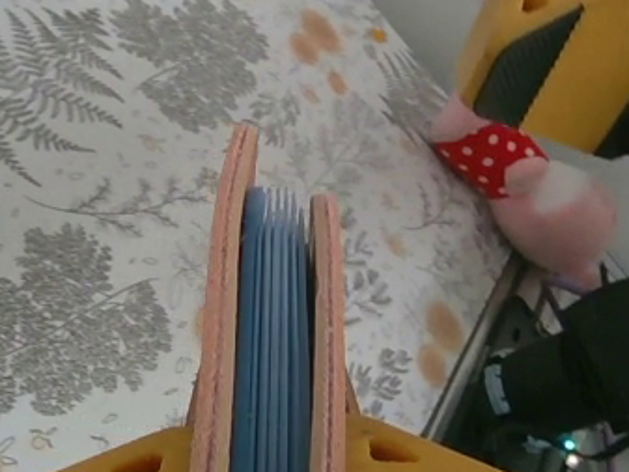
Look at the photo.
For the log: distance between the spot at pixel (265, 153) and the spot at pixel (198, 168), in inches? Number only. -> 2.6
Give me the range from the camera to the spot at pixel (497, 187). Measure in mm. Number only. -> 632
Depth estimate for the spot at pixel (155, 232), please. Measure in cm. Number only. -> 39.6
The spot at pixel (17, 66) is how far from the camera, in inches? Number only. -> 15.0
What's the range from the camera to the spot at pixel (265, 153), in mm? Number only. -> 493
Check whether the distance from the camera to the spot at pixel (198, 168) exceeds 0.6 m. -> nope
